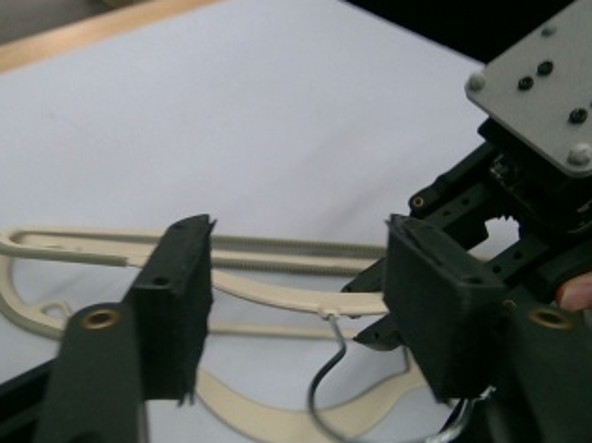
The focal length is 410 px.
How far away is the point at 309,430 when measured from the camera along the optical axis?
226 millimetres

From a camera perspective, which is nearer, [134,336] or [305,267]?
[134,336]

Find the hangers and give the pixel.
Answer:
(143, 254)

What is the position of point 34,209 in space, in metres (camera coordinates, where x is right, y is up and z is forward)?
(-0.201, 0.010, 0.295)

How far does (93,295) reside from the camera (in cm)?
25.8

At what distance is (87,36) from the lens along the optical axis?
0.488 m

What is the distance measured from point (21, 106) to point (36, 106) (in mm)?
14

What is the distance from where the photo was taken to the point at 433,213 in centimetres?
21.3

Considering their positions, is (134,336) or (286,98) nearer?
(134,336)

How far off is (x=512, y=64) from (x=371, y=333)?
0.127m

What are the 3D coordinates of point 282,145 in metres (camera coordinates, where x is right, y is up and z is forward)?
(-0.013, 0.071, 0.379)

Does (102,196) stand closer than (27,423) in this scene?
No

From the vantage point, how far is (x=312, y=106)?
0.424 meters

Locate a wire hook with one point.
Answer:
(324, 372)

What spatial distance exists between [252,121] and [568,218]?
0.937ft

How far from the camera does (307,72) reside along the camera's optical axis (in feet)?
1.523

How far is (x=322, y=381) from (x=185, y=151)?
22.5cm

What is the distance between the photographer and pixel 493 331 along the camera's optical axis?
0.074 meters

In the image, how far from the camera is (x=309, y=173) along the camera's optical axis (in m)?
0.360
